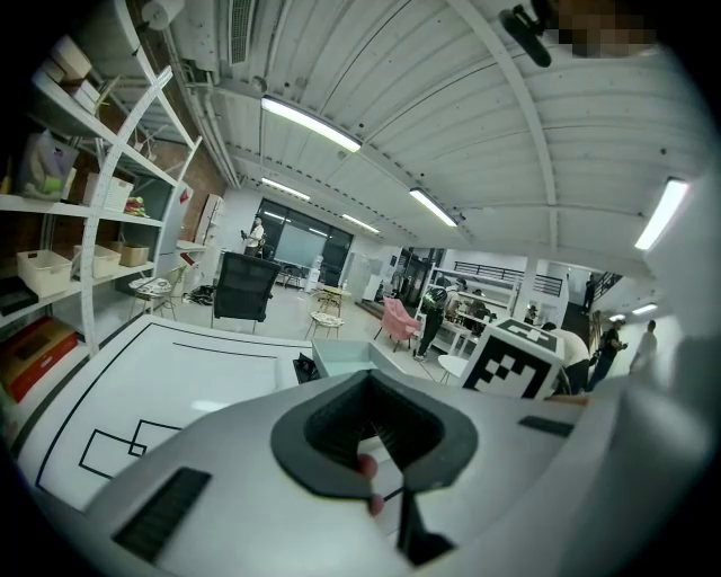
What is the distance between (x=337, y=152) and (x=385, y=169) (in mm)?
922

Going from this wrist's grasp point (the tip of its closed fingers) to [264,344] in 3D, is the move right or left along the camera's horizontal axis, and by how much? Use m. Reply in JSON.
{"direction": "left", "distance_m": 0.331}

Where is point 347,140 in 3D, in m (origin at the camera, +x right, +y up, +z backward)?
(-0.177, 1.687, -1.569)

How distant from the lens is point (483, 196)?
2.185 m

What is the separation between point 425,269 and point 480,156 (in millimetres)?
3542

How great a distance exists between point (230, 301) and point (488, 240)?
16.049ft

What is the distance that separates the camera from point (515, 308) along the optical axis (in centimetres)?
273.2

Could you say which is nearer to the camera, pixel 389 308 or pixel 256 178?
pixel 389 308

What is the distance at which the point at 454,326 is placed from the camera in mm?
2930

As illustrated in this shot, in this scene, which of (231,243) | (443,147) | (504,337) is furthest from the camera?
(231,243)

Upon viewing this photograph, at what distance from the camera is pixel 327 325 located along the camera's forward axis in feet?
6.172

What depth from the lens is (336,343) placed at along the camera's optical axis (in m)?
0.370

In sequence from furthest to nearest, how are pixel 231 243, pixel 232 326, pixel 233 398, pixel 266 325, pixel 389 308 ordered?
pixel 231 243
pixel 389 308
pixel 266 325
pixel 232 326
pixel 233 398

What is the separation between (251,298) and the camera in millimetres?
1405

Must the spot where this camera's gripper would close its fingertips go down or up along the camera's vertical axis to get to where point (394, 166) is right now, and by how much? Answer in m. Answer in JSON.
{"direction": "up", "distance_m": 1.929}

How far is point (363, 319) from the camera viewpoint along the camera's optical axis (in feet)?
14.504

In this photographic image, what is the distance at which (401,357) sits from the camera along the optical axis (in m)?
2.648

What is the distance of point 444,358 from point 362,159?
9.822ft

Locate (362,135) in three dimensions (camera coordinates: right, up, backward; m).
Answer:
(-0.012, 2.088, -1.863)

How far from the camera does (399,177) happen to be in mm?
2339

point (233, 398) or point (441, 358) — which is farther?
point (441, 358)

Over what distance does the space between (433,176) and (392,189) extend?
953 mm

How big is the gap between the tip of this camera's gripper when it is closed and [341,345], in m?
0.283

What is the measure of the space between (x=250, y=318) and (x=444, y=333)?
13.270ft

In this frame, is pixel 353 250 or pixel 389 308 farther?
pixel 353 250

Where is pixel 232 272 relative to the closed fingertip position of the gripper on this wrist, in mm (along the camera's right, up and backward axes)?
(-1093, 186, -1097)

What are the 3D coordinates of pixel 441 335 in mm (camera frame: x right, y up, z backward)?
(1946, -1183, -3939)
